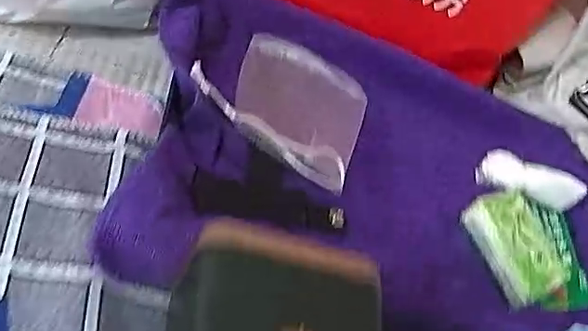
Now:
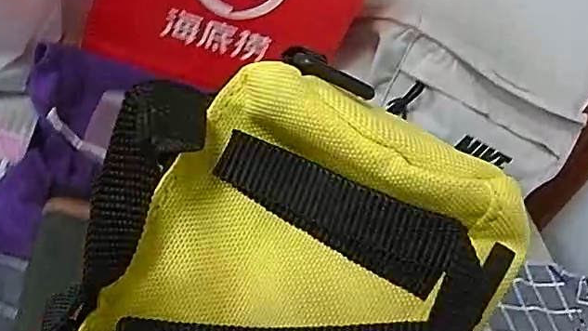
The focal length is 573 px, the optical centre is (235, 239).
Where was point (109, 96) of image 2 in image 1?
[260, 42]
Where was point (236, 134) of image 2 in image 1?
moved
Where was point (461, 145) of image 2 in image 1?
out of view
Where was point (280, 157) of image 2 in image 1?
moved
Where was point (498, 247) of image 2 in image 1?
moved
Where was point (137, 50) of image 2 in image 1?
out of view
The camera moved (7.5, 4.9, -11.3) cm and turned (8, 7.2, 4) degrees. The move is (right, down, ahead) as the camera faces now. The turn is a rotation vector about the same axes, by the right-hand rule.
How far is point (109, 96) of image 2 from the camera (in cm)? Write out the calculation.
Match in image 1: (260, 42)
Lens distortion: too large to triangulate
Depth by eye ≈ 48.9 cm
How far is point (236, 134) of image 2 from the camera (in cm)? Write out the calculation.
Match in image 1: it moved, so can't triangulate
Depth by eye ≈ 9.6 cm
